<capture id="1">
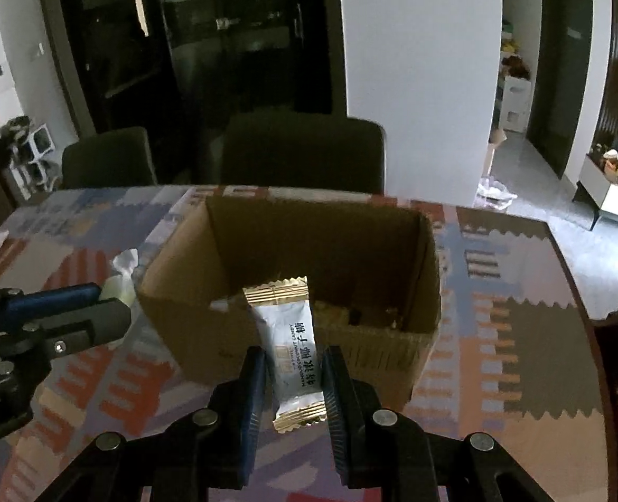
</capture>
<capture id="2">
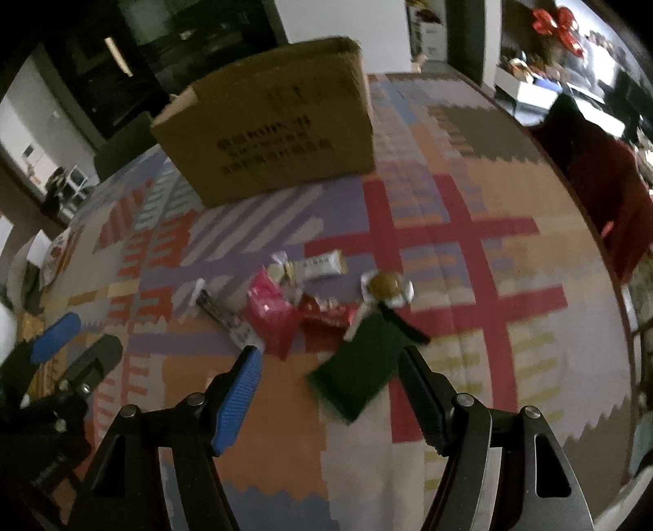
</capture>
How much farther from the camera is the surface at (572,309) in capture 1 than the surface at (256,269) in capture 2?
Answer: 10 cm
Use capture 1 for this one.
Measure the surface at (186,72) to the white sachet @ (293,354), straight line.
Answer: 161 cm
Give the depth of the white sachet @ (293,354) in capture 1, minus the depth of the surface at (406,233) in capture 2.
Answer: -12 cm
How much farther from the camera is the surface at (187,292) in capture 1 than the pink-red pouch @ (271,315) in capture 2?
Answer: 13 cm
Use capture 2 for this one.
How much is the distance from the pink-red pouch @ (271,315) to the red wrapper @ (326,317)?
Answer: 4 cm
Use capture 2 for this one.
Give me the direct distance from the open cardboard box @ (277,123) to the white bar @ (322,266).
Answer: 15 cm
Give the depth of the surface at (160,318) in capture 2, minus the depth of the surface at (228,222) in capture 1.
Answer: -9 cm
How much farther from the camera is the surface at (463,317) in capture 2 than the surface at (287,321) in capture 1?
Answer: 7 cm
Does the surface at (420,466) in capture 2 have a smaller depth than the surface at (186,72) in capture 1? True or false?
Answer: true
